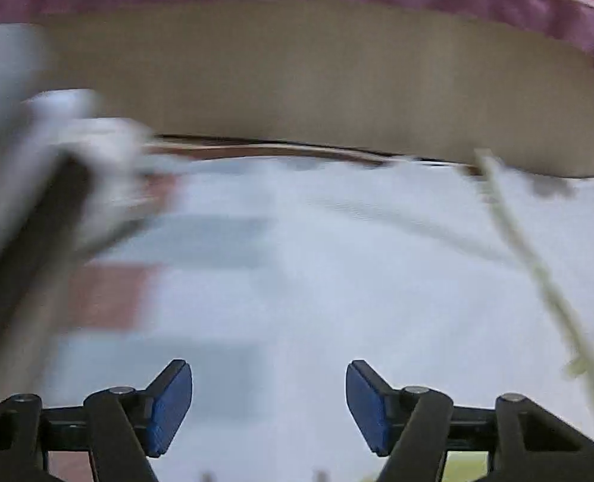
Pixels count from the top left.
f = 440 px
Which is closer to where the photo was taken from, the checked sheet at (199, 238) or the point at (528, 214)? checked sheet at (199, 238)
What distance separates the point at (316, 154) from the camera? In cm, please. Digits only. 49.8
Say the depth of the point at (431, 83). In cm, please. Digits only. 45.3
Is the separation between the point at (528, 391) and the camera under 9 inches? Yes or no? No.
